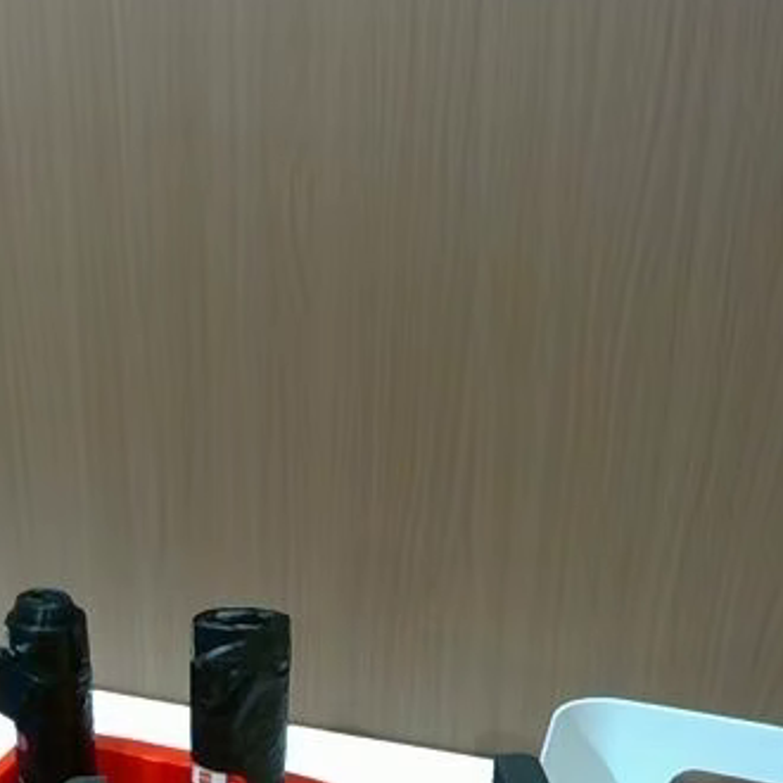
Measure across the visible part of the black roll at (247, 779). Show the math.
Actual size ~ 4.1 cm
Edge pixels: (193, 779), (281, 779)
Size in pixels = 281 - 193 = 88 px
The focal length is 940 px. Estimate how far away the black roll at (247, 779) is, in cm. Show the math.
Depth = focal length * actual size / size in pixels = 940 * 4.1 / 88 = 43.8 cm
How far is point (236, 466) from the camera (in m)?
0.611
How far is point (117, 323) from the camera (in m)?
0.606
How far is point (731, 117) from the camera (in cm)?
45.6
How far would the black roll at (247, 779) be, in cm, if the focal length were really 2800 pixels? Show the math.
Depth = focal length * actual size / size in pixels = 2800 * 4.1 / 88 = 130.5 cm
